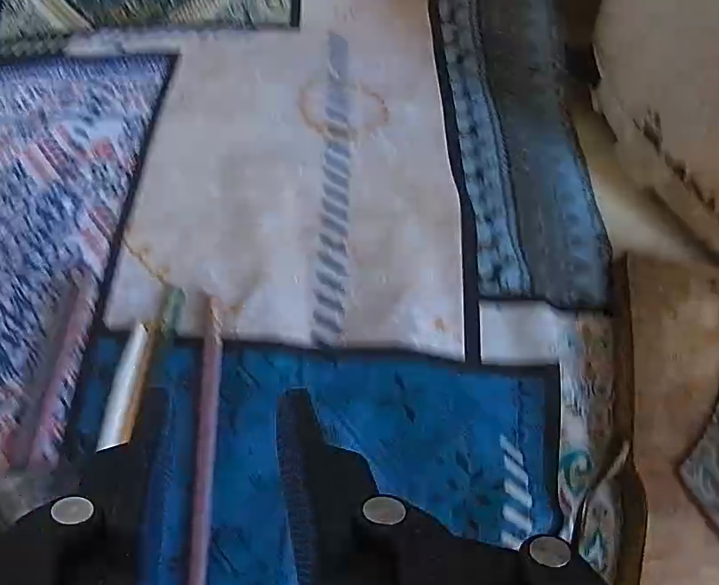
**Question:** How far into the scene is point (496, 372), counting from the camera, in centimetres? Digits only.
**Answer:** 23.5

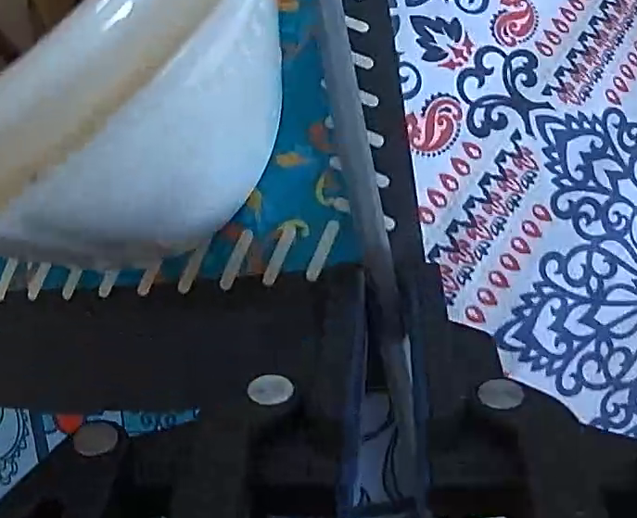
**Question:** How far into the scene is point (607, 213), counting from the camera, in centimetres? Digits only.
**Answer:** 13.3

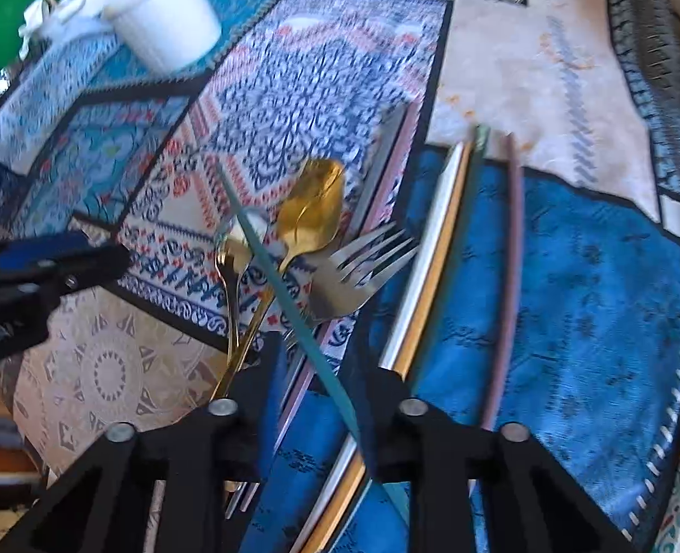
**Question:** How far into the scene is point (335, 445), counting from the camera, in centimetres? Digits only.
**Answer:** 13.3

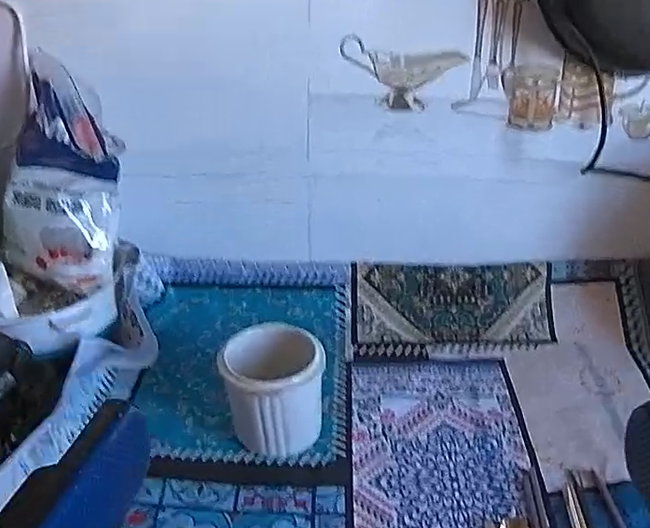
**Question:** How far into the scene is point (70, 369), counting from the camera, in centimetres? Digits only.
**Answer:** 52.1

